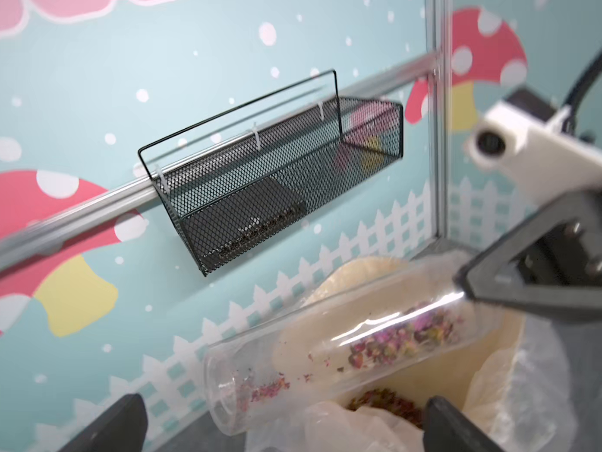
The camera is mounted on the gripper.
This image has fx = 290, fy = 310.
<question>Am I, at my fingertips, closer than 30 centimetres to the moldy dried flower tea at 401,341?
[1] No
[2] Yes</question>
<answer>[2]</answer>
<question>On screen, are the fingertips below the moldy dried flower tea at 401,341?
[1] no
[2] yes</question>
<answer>[2]</answer>
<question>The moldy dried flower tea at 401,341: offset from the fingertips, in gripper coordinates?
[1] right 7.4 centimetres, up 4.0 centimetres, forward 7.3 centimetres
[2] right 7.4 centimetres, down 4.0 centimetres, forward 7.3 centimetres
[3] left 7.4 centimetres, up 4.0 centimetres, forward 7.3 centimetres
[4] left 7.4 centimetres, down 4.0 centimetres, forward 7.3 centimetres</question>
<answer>[2]</answer>
